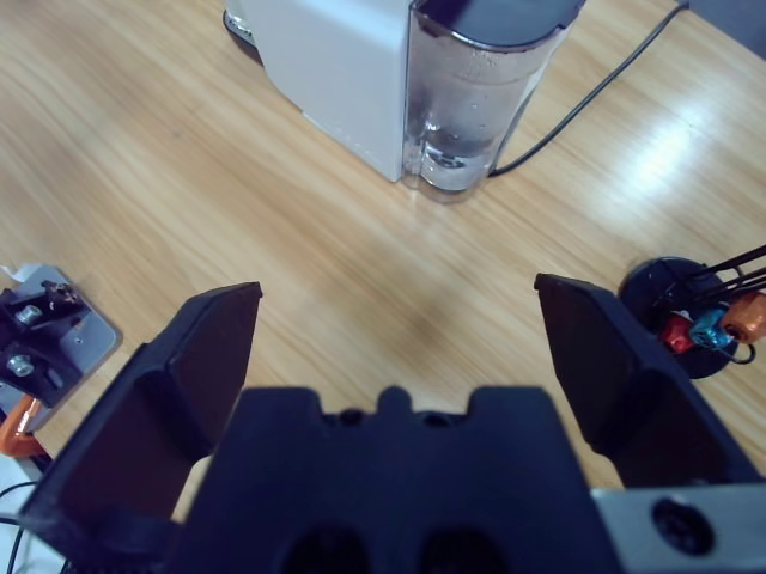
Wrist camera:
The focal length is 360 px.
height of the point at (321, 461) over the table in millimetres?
259 mm

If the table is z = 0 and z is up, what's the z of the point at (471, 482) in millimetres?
262 mm

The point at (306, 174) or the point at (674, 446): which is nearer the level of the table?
the point at (306, 174)

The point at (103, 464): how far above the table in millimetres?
246 mm

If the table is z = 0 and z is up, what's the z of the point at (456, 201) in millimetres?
0 mm

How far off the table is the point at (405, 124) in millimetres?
79 mm

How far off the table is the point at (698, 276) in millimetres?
18 mm

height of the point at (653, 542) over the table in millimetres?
264 mm

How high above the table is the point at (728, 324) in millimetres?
86 mm

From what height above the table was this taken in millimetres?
312 mm

